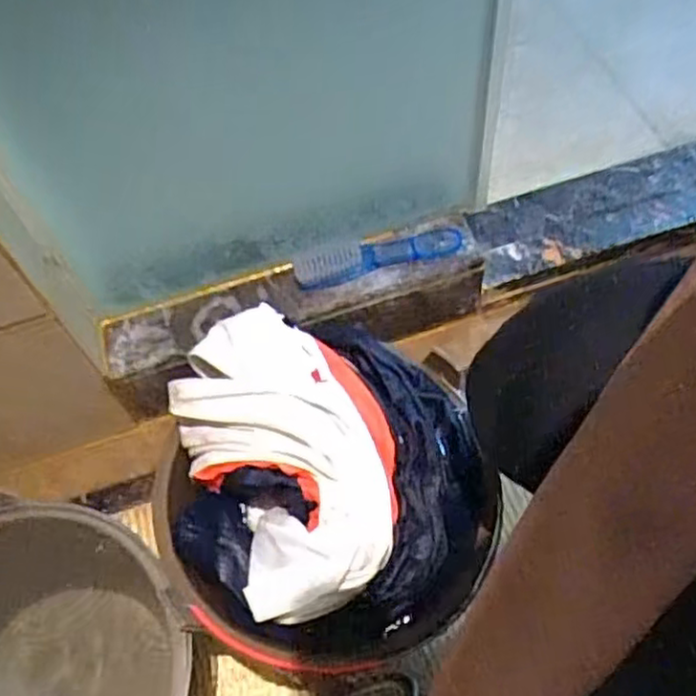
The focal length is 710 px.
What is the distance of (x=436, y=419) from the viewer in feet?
1.932

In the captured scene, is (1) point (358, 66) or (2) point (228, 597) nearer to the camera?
(2) point (228, 597)

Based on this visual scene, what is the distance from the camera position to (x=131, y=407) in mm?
833

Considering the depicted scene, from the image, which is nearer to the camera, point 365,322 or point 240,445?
point 240,445

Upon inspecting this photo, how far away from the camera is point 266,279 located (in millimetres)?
805

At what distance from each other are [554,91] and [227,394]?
675 mm

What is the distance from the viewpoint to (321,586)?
1.639ft

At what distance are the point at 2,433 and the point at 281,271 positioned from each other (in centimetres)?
36.5

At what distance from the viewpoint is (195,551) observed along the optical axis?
556mm

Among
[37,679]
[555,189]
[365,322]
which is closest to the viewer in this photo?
[37,679]

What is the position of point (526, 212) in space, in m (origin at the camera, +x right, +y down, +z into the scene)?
(0.229, -0.173, 0.912)

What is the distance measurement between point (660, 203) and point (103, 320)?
0.673 metres

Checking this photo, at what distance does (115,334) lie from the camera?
780mm

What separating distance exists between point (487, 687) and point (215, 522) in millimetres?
273

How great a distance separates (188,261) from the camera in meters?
0.768

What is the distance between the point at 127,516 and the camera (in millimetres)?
788

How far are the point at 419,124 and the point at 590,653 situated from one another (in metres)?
0.546

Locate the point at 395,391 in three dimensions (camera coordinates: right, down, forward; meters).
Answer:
(0.038, 0.035, 0.573)

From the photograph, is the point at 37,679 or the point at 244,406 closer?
the point at 244,406

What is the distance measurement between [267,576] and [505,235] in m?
0.554

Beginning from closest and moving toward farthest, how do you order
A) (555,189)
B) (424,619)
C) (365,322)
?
(424,619) → (365,322) → (555,189)

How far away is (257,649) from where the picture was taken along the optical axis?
51.5 centimetres

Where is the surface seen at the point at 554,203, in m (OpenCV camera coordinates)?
(0.266, -0.186, 0.914)
